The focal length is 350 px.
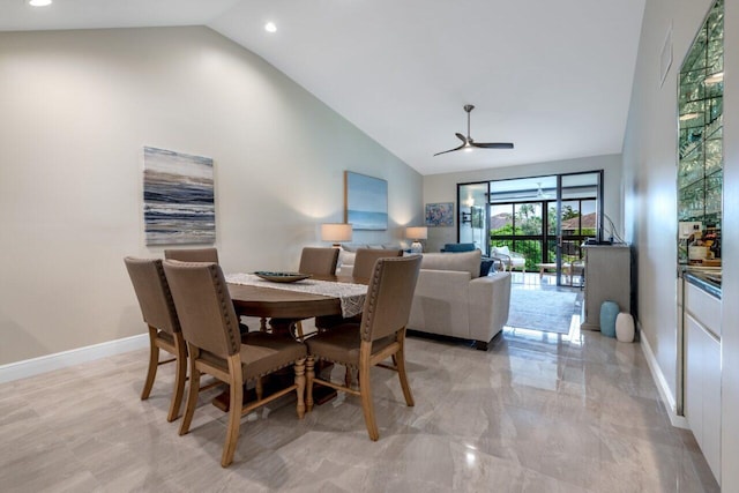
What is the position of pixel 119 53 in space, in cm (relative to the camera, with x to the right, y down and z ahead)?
(-232, -179, 321)

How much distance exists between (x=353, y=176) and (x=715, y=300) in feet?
16.9

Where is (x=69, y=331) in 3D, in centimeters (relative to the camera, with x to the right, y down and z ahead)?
(-254, 72, 294)

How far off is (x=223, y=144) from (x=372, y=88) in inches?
87.9

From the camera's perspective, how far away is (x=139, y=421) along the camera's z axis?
6.58 feet

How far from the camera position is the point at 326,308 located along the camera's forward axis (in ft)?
6.33

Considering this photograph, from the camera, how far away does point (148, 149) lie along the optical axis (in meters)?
3.40

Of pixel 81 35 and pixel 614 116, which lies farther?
pixel 614 116

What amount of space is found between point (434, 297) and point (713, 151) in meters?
2.22

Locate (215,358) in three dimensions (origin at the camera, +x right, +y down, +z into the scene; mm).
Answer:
(-782, 568, 1760)

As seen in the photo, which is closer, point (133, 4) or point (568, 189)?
point (133, 4)

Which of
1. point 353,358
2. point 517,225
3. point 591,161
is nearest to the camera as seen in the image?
point 353,358

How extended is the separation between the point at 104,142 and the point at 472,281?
11.7 feet

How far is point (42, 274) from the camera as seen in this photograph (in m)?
2.79

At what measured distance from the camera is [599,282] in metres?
3.75

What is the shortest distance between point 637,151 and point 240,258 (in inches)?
180

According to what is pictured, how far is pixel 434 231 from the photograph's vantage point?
27.5 ft

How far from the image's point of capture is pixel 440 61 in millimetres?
4152

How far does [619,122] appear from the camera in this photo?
17.3ft

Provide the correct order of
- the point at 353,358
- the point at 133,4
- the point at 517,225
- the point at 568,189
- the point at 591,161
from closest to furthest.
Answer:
the point at 353,358 < the point at 133,4 < the point at 591,161 < the point at 568,189 < the point at 517,225

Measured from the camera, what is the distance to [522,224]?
10.0 metres

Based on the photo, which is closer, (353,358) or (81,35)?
(353,358)

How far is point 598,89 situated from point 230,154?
15.3 ft
